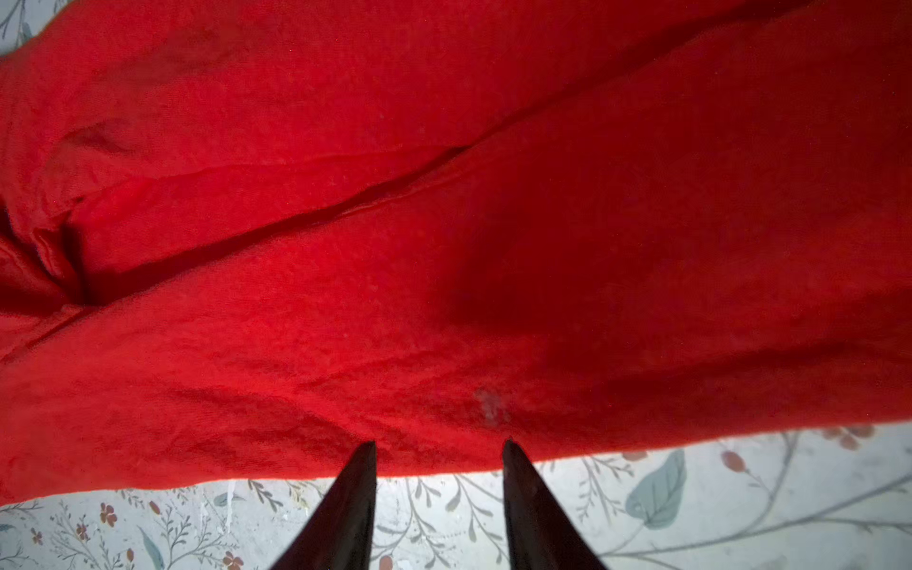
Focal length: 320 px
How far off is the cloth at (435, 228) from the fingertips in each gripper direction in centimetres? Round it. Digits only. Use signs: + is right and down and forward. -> (0, -5, 5)
